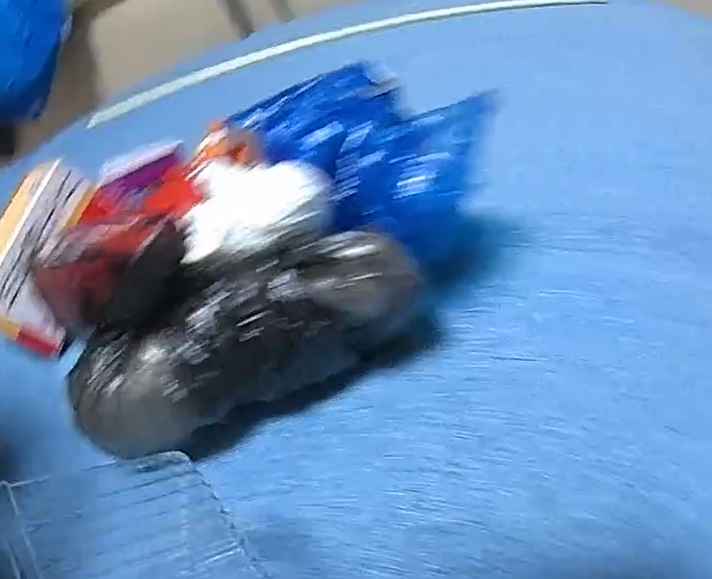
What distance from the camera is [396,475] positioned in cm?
16.0

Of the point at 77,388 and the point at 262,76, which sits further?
the point at 262,76

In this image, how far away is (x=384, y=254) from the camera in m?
0.16

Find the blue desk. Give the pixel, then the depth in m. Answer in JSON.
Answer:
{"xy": [666, 422], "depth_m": 0.154}

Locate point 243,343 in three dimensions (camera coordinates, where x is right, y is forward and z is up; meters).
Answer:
(-0.030, 0.158, -0.014)

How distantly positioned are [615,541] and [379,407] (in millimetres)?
82

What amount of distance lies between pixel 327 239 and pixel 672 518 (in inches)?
4.75

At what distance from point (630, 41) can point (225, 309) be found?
442mm

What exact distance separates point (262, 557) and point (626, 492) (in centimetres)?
10.2

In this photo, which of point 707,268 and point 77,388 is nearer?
point 77,388

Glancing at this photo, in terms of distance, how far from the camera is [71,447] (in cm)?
20.1

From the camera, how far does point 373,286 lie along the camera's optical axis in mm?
159

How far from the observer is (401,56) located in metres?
0.47

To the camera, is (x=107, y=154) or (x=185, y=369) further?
(x=107, y=154)

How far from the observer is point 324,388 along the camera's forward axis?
19.3cm

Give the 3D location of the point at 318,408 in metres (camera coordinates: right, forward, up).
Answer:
(-0.012, 0.186, -0.038)

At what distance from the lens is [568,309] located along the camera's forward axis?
197mm

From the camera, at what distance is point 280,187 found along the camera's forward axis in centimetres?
18.6
